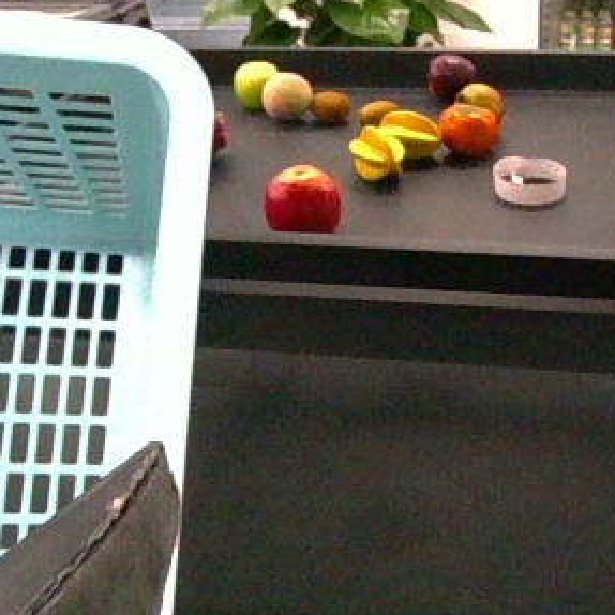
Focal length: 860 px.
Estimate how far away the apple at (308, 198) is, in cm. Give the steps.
Physical span ≈ 9.1 cm
Edge pixels: (264, 198), (339, 198)
Span in the image = 339 - 264 = 75 px
Depth = focal length × physical span / span in the image = 860 × 9.1 / 75 = 104.3 cm
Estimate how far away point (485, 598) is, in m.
0.589
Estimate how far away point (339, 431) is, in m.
0.736
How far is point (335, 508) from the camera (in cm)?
66.0
